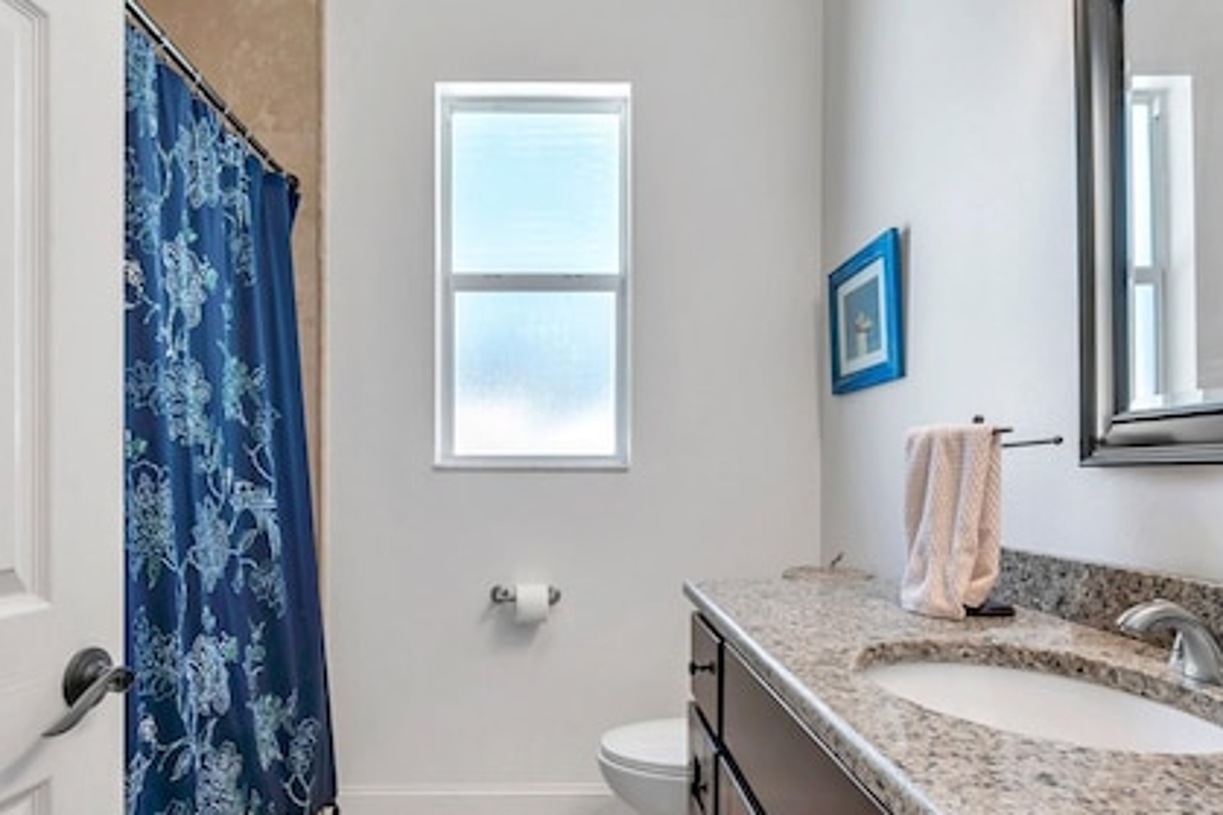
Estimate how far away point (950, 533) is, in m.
1.184
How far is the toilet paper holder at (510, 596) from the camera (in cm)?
222.7
